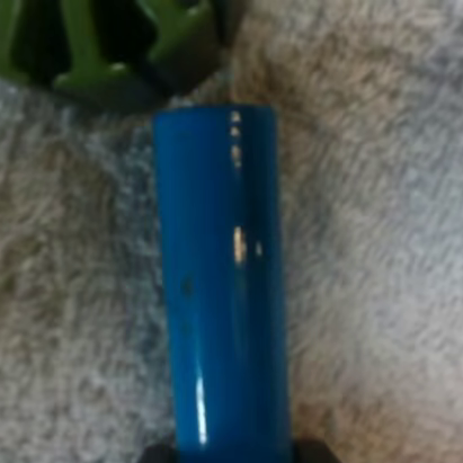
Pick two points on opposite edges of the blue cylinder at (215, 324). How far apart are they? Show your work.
Physical span ≈ 1.4 cm
Edge pixels: (168, 327), (285, 321)
Span in pixels = √((285 - 168)² + (327 - 321)²) = 117 px
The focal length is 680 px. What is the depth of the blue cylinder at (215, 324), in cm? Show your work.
Depth = focal length × physical span / span in pixels = 680 × 1.4 / 117 = 8.1 cm
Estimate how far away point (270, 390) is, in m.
0.080
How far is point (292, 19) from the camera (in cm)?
9.4
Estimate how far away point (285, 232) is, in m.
0.100
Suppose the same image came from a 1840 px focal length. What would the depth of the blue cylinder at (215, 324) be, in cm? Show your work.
Depth = focal length × physical span / span in pixels = 1840 × 1.4 / 117 = 22.0 cm
